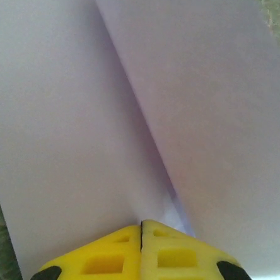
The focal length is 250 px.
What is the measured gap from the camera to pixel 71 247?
0.265 feet

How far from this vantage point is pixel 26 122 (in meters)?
0.075

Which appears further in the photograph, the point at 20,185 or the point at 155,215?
the point at 155,215

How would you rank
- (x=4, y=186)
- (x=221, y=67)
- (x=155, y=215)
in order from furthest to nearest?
1. (x=221, y=67)
2. (x=155, y=215)
3. (x=4, y=186)

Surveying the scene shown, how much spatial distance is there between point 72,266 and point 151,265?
0.065ft

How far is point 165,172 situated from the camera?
10.7 cm

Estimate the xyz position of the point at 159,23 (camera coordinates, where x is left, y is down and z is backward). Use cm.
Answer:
(-0.9, -5.2, -11.1)

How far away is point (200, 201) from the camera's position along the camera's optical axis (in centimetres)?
11.5

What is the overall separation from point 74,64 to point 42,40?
1.2 cm

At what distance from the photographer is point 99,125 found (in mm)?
90

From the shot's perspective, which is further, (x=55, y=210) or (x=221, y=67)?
(x=221, y=67)

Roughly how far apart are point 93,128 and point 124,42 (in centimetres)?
3.8

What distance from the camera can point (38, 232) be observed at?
7.5 centimetres

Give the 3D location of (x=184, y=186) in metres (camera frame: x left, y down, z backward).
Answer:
(-0.020, 0.021, -0.112)

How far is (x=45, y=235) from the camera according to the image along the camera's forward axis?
0.076 meters

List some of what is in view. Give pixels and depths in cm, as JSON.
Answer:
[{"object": "sheet", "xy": [64, 117], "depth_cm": 8.2}]

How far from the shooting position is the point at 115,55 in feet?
0.315

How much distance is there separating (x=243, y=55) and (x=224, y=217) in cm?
9.1
